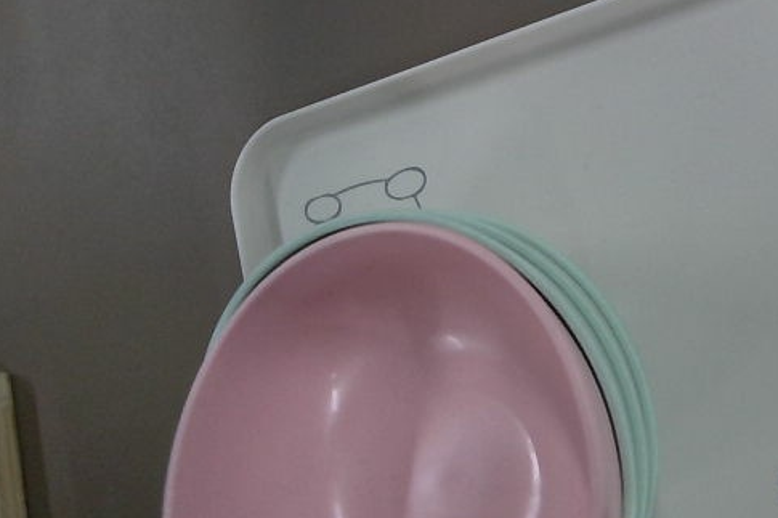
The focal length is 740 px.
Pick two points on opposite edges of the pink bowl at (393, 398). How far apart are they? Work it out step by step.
True span ≈ 12.4 cm
Opposite edges: (191, 390), (597, 390)
Apparent span = 597 − 191 = 406 px
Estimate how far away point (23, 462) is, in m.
0.382
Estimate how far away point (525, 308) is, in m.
0.223
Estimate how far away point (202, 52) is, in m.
0.352
